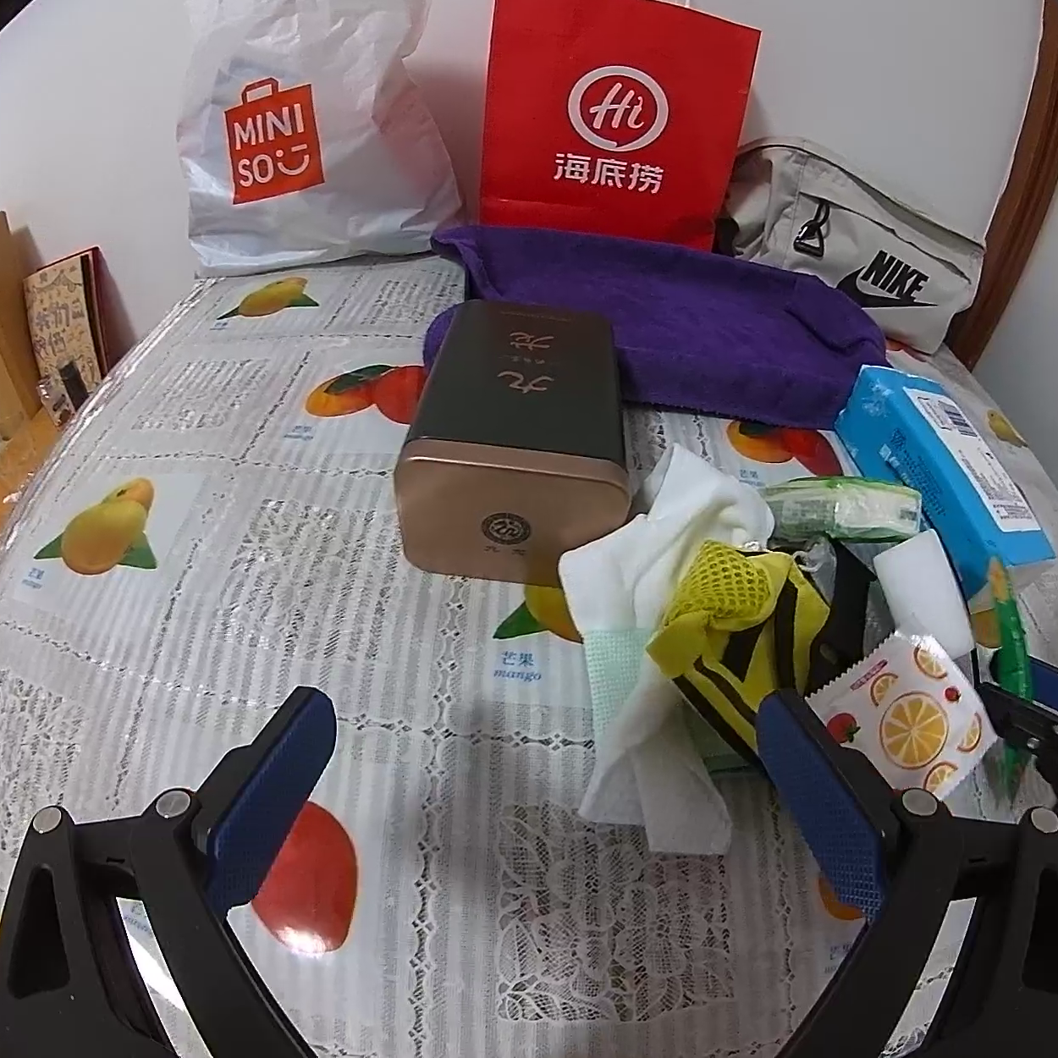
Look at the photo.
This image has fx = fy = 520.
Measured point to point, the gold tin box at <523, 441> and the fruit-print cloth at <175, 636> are 16.0 centimeters apart.
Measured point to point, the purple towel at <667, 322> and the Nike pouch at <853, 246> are 25.1 centimeters apart.
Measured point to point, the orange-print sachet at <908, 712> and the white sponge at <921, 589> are 4.7 centimeters apart.
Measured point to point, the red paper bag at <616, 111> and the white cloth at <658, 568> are 40.4 centimeters apart.
